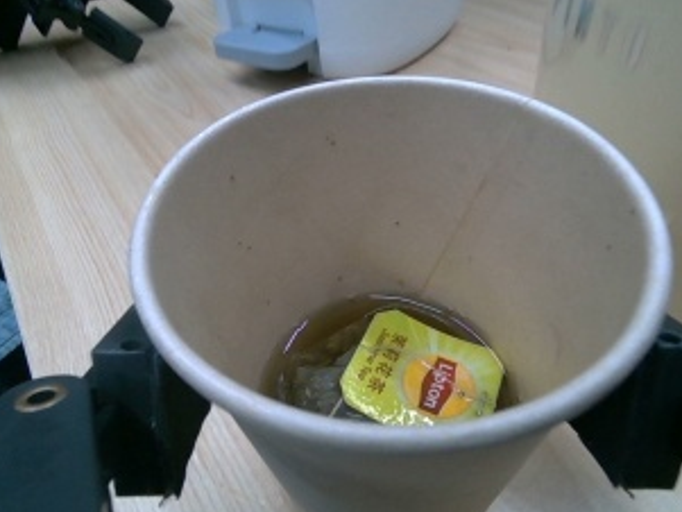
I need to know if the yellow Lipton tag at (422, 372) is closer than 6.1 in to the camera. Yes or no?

Yes.

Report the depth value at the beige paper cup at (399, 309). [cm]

I'd estimate 14.8 cm.

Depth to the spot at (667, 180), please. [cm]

13.8 cm, roughly.

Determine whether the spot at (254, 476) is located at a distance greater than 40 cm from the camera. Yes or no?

No.

